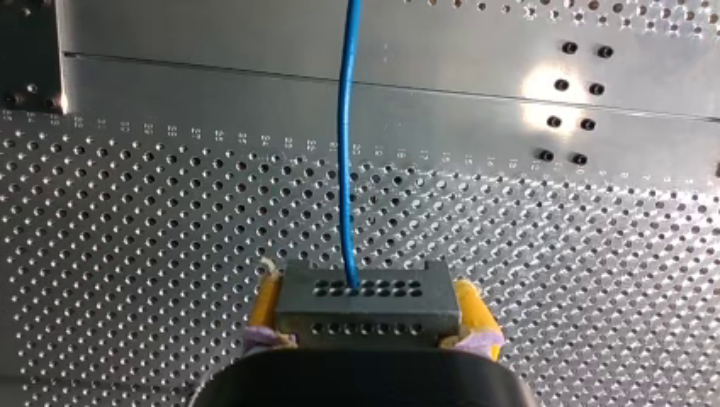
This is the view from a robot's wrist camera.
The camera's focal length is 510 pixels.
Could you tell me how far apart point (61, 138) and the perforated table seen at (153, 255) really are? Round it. It's about 5 inches.
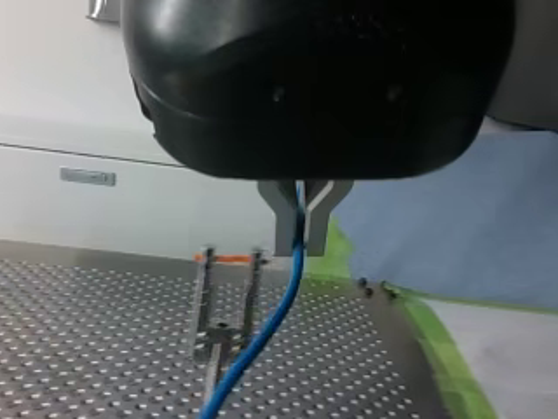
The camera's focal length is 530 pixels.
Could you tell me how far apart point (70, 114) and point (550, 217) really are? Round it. It's about 43 inches.
